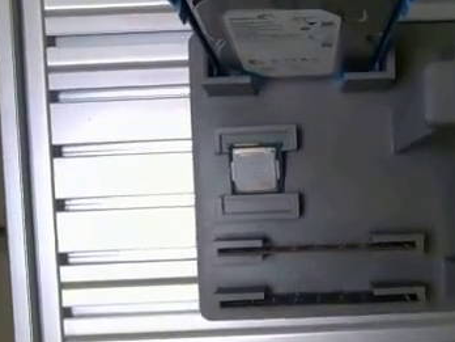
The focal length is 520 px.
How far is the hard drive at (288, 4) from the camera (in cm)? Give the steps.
Real size ≈ 11.0 cm
Edges: (174, 5), (410, 3)
Size in pixels = √((410 − 174)² + (5 − 3)²) = 236 px
Depth = focal length × real size ÷ size in pixels = 520 × 11.0 ÷ 236 = 24.2 cm
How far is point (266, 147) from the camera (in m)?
0.356
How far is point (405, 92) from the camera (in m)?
0.366
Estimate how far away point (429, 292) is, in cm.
37.3
